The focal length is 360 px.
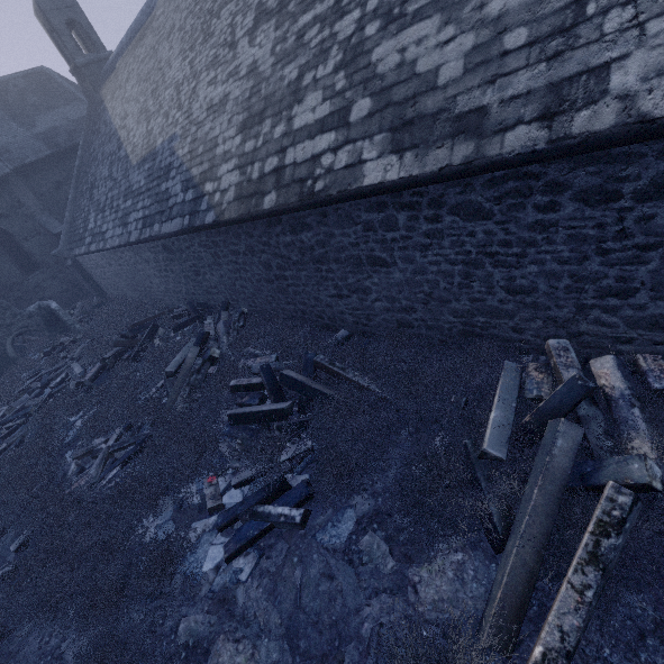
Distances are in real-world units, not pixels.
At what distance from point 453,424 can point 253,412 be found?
3105 mm

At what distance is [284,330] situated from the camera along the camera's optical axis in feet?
25.1

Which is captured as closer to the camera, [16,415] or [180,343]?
[180,343]

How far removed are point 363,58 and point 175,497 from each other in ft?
22.2

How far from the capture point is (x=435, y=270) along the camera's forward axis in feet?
15.8

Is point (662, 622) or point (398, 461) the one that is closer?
point (662, 622)

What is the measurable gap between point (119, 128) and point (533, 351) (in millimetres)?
15741

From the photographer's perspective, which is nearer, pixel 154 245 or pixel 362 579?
pixel 362 579

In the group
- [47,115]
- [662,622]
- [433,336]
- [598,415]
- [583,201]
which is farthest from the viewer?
[47,115]

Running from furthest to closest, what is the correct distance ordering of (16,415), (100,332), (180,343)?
(100,332), (16,415), (180,343)

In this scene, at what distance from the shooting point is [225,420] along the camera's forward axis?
649cm

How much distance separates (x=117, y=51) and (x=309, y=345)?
693 inches

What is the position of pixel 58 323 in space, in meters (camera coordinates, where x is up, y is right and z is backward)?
(0.40, -12.05, -15.80)

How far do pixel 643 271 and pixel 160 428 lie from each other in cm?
731

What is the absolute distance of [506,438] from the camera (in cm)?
369

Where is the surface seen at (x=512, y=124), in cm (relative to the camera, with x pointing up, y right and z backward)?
(186, 162, -321)

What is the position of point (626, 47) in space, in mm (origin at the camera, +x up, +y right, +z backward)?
(2146, 2222, -2702)

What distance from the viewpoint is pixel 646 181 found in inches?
115

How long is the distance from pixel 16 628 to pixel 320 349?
571cm

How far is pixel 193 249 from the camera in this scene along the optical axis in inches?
352

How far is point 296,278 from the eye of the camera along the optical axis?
698 cm

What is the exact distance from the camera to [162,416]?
717cm

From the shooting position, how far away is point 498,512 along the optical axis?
3.45 metres
